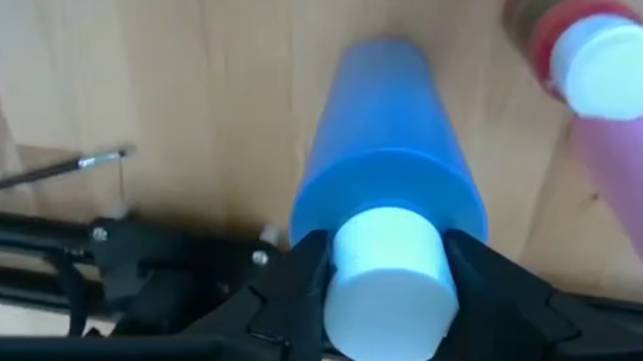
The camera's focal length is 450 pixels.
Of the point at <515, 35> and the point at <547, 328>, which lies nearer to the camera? point at <547, 328>
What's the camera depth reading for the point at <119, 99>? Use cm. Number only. 26.8
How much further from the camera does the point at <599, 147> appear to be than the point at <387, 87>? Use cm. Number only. 4.1
